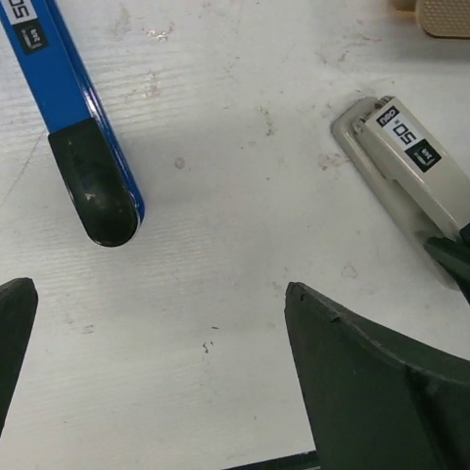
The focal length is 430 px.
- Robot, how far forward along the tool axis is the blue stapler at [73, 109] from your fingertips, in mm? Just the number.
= 100
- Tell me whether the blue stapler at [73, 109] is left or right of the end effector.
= left
